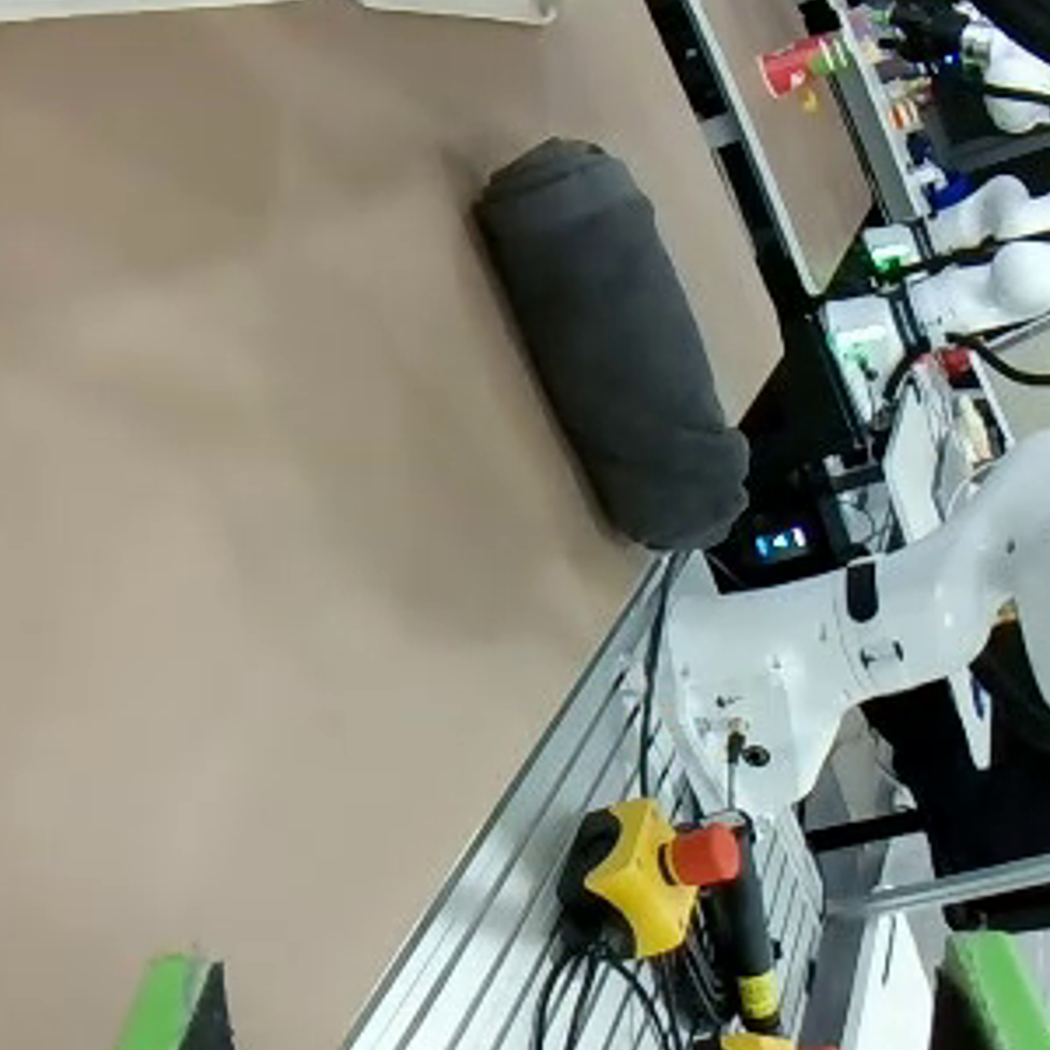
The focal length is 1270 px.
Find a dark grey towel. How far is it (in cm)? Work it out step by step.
Location: (561, 218)
Opposite edges: (537, 149), (695, 546)
Apparent size = √((695 - 537)² + (546 - 149)²) = 427 px
Real size ≈ 20.9 cm
Distance from the camera = focal length × real size / apparent size = 1270 × 20.9 / 427 = 62.2 cm
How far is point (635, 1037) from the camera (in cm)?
83.0
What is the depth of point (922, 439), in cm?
240.2
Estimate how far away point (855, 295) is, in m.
2.126
